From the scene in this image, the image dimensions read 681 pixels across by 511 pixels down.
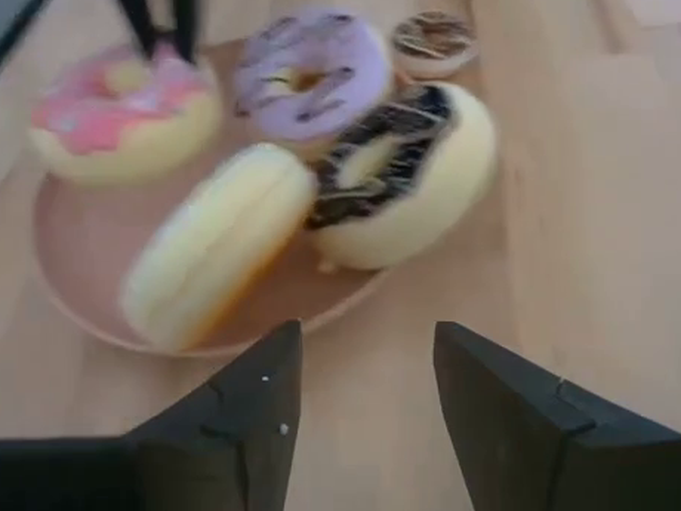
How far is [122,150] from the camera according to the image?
0.170 meters

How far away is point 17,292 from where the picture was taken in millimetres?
231

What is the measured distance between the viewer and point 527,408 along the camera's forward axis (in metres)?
0.069

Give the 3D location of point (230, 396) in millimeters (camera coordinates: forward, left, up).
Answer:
(68, 16, -20)

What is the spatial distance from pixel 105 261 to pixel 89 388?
0.059 meters

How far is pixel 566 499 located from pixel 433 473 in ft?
0.383

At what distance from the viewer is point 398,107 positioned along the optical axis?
0.621 ft

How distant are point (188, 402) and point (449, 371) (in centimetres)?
5.4

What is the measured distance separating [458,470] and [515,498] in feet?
0.338

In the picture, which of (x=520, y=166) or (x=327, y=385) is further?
(x=520, y=166)

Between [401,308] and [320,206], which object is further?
[401,308]

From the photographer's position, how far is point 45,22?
37.2 centimetres

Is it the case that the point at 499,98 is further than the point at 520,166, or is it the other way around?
the point at 499,98

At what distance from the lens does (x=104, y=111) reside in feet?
0.561

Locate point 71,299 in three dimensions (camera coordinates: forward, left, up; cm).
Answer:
(19.8, 11.2, -1.9)

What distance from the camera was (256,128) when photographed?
232mm

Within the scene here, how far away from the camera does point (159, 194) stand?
0.800 ft

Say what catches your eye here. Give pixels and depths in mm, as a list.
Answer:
- pink plate [82, 249]: 225 mm
